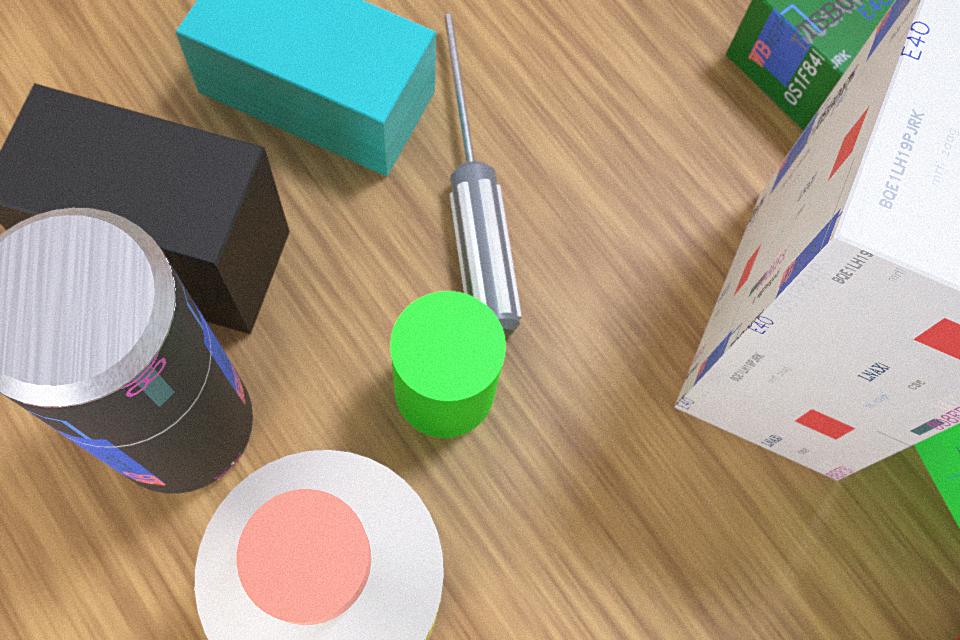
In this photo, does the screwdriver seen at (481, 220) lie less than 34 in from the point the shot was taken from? Yes
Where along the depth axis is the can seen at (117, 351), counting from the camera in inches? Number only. 9.8
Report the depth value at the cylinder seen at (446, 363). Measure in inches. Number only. 13.2
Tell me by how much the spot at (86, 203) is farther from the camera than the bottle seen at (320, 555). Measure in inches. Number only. 3.8
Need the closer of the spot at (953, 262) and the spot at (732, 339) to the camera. spot at (953, 262)
